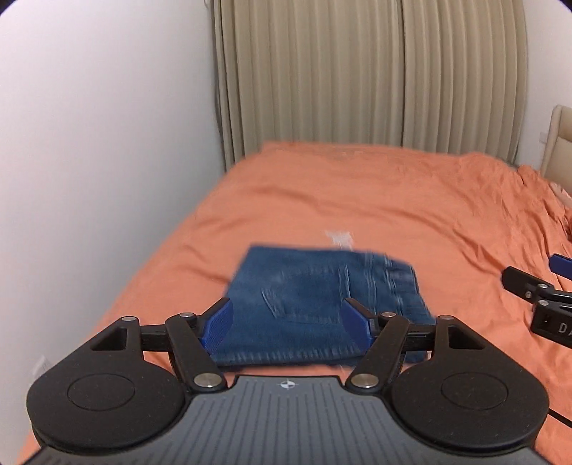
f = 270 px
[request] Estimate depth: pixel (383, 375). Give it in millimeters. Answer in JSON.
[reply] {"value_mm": 63}
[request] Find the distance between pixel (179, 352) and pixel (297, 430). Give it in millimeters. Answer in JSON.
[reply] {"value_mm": 43}
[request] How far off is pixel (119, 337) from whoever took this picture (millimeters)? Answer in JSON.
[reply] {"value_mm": 78}
